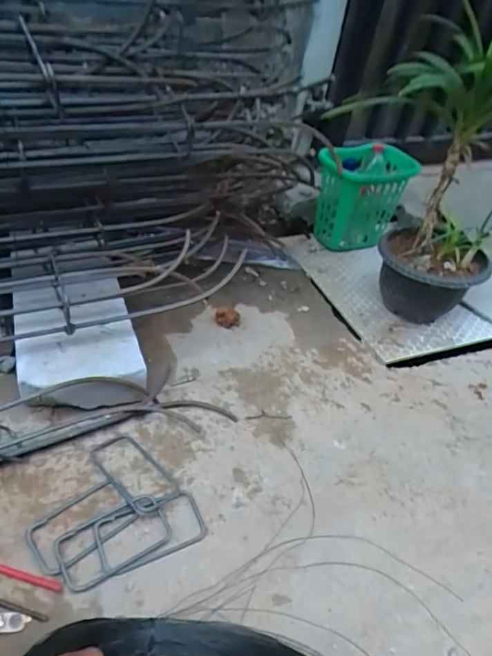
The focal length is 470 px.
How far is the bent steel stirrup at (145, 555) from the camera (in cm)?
62.9
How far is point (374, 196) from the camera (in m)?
1.11
